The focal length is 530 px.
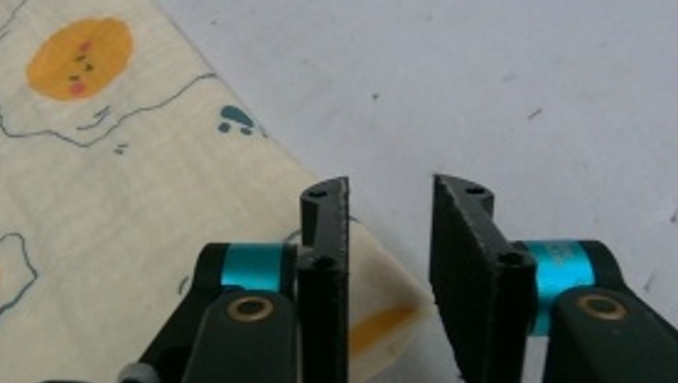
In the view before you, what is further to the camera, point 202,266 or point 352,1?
point 352,1

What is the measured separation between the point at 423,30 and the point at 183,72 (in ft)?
0.247

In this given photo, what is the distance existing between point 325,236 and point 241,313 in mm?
18

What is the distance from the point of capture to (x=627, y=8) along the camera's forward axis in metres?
0.159

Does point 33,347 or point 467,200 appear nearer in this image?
point 467,200

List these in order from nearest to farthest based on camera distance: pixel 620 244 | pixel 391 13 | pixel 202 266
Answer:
pixel 202 266 → pixel 620 244 → pixel 391 13

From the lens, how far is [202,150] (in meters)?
0.147

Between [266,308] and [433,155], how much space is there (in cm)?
8.3

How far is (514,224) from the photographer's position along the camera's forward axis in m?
0.126

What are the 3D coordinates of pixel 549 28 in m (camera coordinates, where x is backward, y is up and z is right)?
(-0.159, 0.048, 0.062)

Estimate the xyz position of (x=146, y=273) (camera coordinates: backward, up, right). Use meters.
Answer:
(-0.129, -0.020, -0.047)

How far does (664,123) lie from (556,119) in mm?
26

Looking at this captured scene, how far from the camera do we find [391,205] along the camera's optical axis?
0.134 meters

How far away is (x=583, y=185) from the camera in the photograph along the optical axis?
13.0 centimetres

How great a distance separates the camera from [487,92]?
0.489ft

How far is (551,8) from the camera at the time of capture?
6.43 inches

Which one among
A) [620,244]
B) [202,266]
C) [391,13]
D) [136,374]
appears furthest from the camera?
[391,13]

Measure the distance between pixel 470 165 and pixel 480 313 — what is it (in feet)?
0.215

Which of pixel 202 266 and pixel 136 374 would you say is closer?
pixel 136 374

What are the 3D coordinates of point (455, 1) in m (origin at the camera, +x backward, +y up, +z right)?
(-0.170, 0.060, 0.037)

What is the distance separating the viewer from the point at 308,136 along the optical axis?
0.487 feet

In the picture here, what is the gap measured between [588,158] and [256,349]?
10.6cm

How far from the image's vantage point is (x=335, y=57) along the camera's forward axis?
0.536ft
